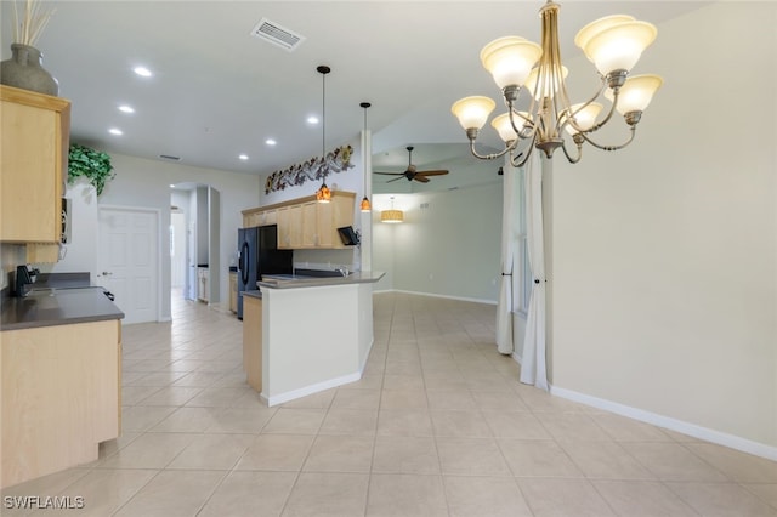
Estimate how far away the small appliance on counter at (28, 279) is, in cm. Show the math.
Edges: (25, 264), (25, 296)
Physical span ≈ 26.8 cm
Span in pixels = 296 − 264 = 32 px
Focal length ≈ 340 px
Distance = focal length × physical span ÷ span in pixels = 340 × 26.8 ÷ 32 = 284.8 cm
